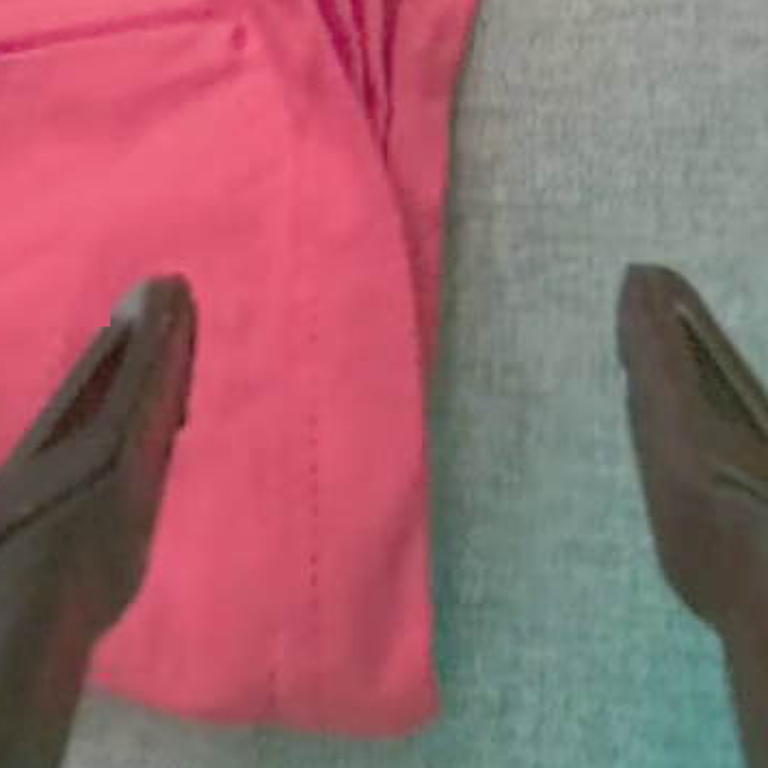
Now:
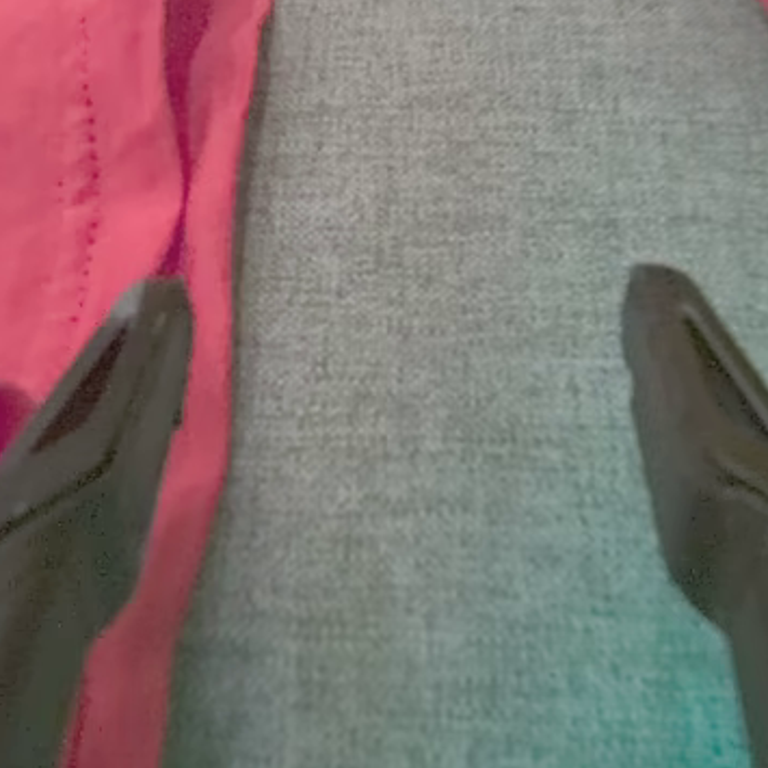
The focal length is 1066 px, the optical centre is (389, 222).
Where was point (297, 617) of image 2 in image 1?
[540, 89]
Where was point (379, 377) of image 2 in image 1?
out of view
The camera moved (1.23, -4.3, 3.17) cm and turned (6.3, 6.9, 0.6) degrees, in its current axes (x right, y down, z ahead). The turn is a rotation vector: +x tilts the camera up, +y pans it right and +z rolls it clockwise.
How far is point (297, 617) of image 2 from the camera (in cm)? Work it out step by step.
Match in image 1: (540, 89)
Lens distortion: small
Corrected for the turn = (540, 89) rotated by (-6.3, -6.9, -0.6) degrees = (409, 207)
Parallax in y = 207 - 617 = -410 px
Pixels from centre = 207 - 222 = -15 px
Depth = (focal length * move down - pixels from centre * move ahead) / parallax = (1066 * (-4.3) - (-15) * 3.17) / (-410) = (-4583.8 - (-47.55)) / (-410) = -4536.25 / (-410) = 11.1 cm
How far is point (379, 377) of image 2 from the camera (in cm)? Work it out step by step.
Match in image 1: out of view, so can't triangulate
Depth by eye ~ 12.3 cm
